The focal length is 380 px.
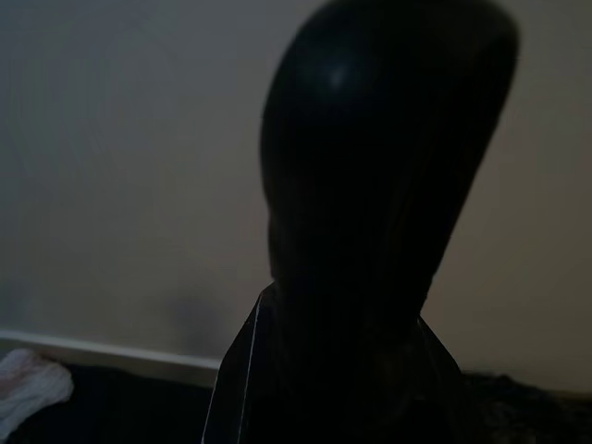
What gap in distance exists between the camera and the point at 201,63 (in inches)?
13.54

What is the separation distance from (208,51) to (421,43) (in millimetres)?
252

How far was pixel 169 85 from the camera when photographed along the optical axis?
362mm

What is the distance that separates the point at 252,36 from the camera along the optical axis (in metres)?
0.322

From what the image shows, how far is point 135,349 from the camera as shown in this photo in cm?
72.8

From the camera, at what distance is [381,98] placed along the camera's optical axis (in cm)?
9.7

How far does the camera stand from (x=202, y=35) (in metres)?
0.328

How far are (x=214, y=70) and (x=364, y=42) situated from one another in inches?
10.39

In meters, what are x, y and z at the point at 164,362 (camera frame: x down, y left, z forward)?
(0.280, 0.254, 0.729)

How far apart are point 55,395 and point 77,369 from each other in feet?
0.192

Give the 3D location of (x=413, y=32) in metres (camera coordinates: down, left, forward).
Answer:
(-0.068, -0.043, 0.136)

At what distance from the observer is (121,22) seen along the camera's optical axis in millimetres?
330

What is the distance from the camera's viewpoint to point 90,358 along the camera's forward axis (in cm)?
74.9

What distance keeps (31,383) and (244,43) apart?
751 millimetres

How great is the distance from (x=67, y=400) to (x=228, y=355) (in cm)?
81.5

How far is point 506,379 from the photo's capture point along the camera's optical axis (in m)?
0.577

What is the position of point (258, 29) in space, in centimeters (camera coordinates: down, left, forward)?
(-16.1, 3.0, 31.7)
